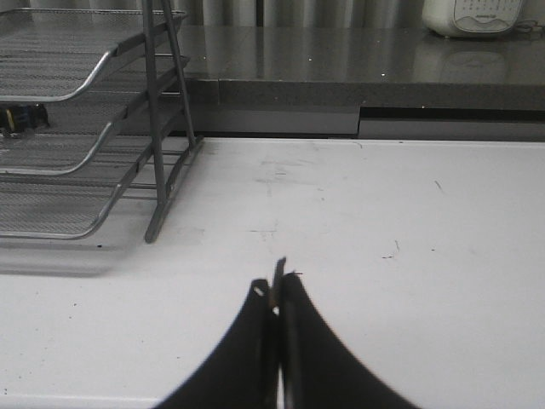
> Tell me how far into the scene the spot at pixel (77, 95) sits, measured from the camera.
0.344 m or so.
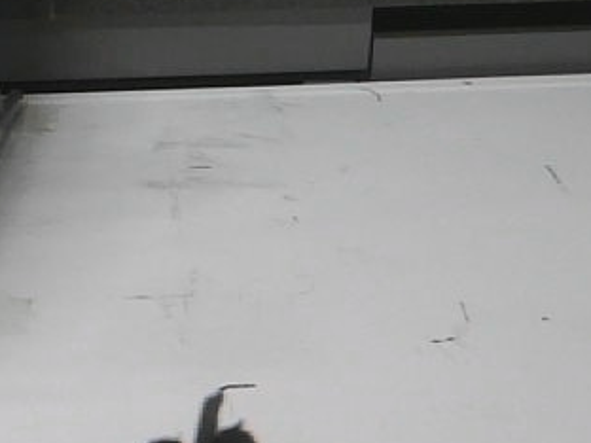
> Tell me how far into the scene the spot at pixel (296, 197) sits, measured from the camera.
0.539 m or so.
